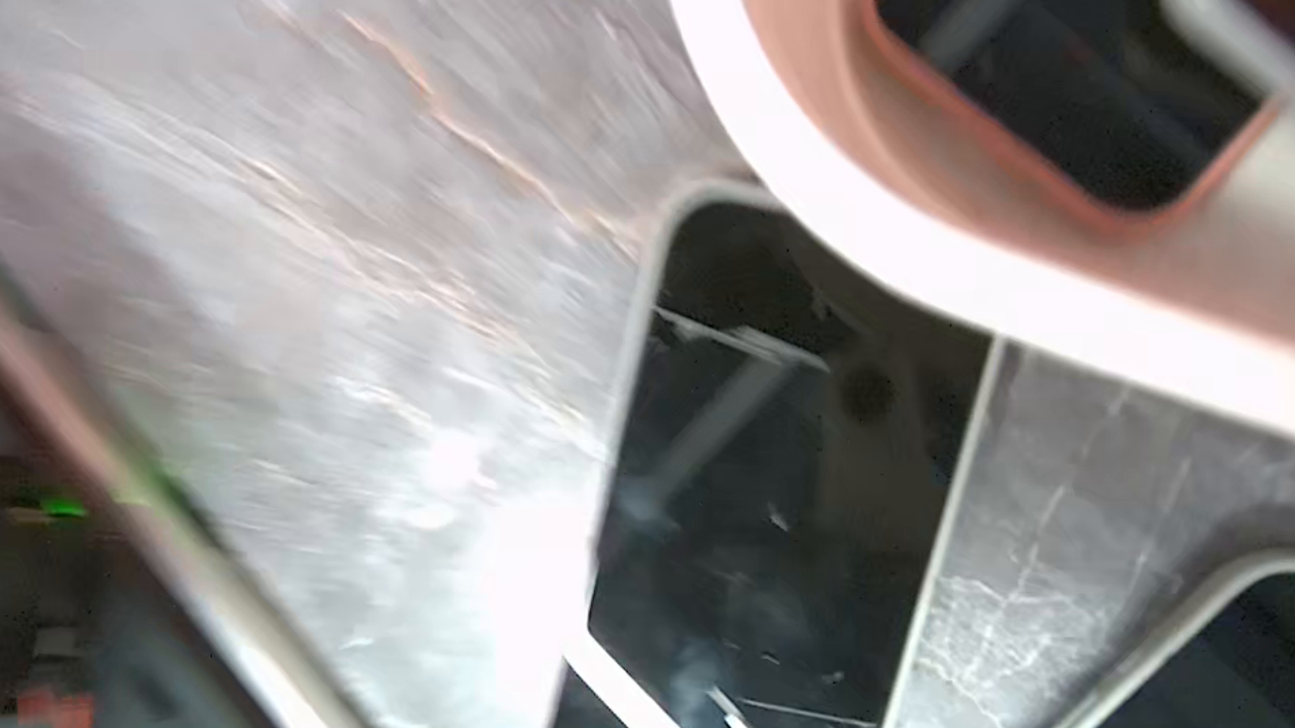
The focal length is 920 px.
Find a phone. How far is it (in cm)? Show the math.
Location: (803, 398)
Endpoints: (601, 528), (919, 622)
Apparent size = √((919 − 601)² + (622 − 528)²) = 332 px
Physical size ≈ 7.3 cm
Depth = focal length × physical size ÷ apparent size = 920 × 7.3 ÷ 332 = 20.2 cm
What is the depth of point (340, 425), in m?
0.236
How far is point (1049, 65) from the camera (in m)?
0.176
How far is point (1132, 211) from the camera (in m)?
0.173
